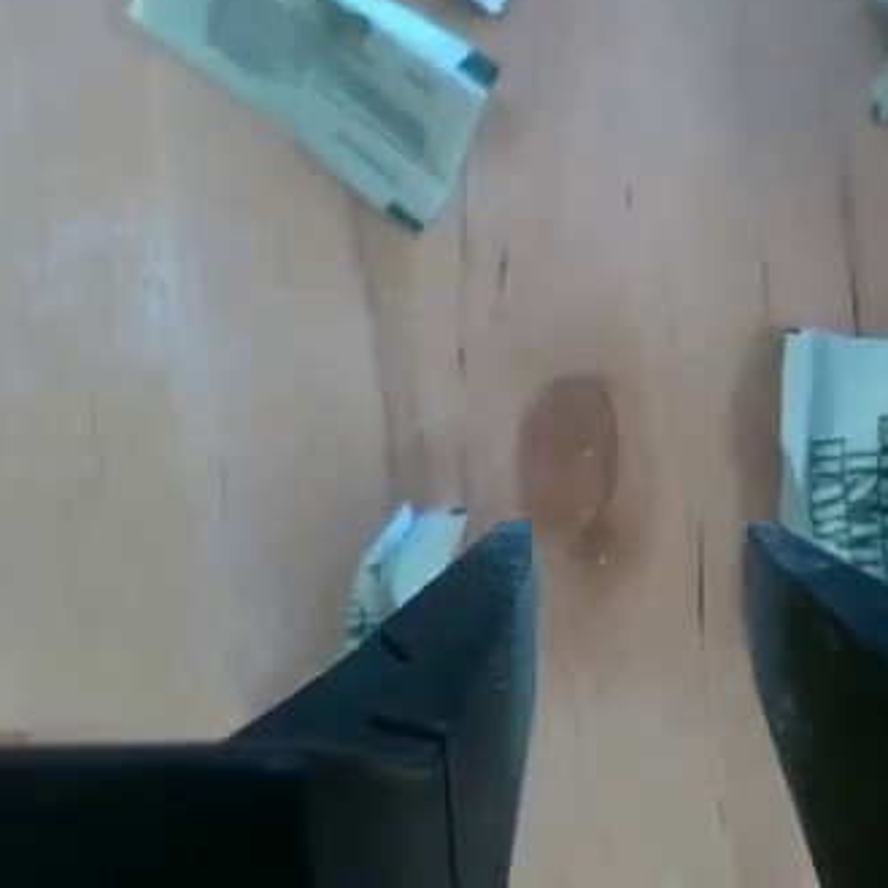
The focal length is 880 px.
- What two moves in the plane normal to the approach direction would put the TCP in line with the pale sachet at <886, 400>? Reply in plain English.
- In the plane perpendicular to the gripper's axis, the tool must move to align with the pale sachet at <886, 400> by 3.9 centimetres right and 0.8 centimetres up.
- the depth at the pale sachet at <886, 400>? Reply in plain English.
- From the viewpoint of this photo, the pale sachet at <886, 400> is 13.7 centimetres away.
